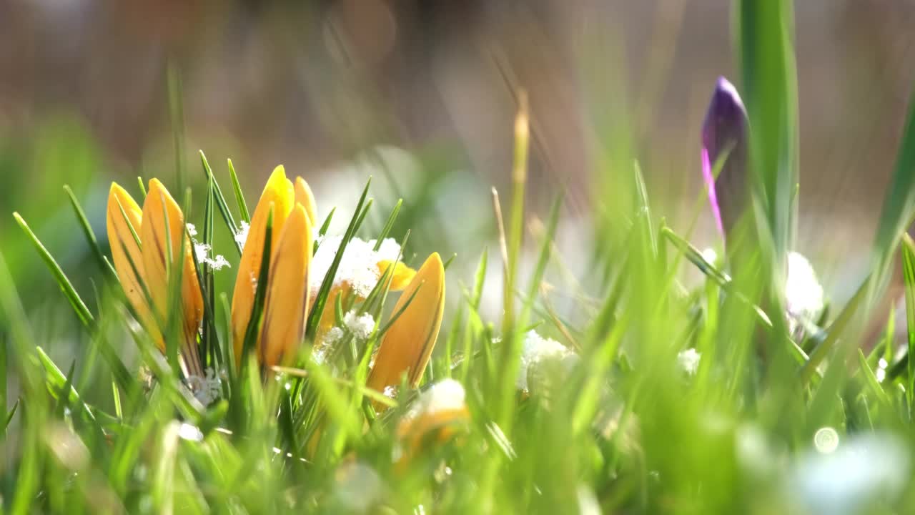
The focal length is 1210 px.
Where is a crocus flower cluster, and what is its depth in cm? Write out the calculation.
Location: (281, 281)
Edge pixels: (111, 243), (440, 320)
Apparent size = √((440 - 111)² + (320 - 243)²) = 338 px
Physical size ≈ 6.5 cm
Distance from the camera = focal length · physical size / apparent size = 1210 · 6.5 / 338 = 23.3 cm
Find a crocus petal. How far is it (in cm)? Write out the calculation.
Location: (254, 249)
Edge pixels: (235, 354), (281, 165)
Apparent size = √((281 - 235)² + (354 - 165)²) = 195 px
Physical size ≈ 3.7 cm
Distance from the camera = focal length · physical size / apparent size = 1210 · 3.7 / 195 = 23.0 cm
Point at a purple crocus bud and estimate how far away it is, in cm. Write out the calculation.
Location: (733, 150)
Edge pixels: (722, 77), (725, 242)
Apparent size = √((725 - 722)² + (242 - 77)²) = 165 px
Physical size ≈ 3.5 cm
Distance from the camera = focal length · physical size / apparent size = 1210 · 3.5 / 165 = 25.7 cm
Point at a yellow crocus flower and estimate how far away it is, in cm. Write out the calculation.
Location: (281, 270)
Edge pixels: (264, 365), (284, 169)
Apparent size = √((284 - 264)² + (365 - 169)²) = 197 px
Physical size ≈ 3.6 cm
Distance from the camera = focal length · physical size / apparent size = 1210 · 3.6 / 197 = 22.1 cm
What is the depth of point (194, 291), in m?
0.234
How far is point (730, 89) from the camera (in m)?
0.249
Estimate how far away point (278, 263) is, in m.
0.221
